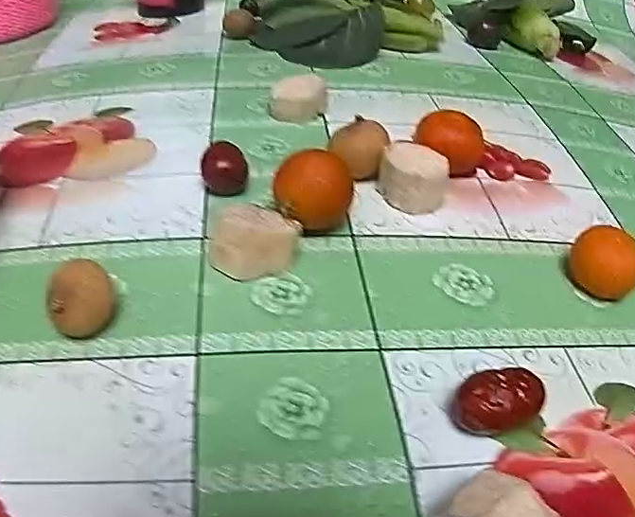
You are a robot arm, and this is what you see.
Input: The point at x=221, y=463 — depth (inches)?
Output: approx. 5.9 in
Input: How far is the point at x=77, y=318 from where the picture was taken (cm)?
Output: approx. 17.4 cm
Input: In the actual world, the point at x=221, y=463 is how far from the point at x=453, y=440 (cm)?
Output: approx. 6.7 cm
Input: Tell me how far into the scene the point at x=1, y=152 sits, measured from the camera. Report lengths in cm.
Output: approx. 27.8 cm
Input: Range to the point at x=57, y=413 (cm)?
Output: approx. 15.9 cm
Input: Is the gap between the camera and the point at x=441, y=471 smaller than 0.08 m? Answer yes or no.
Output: no
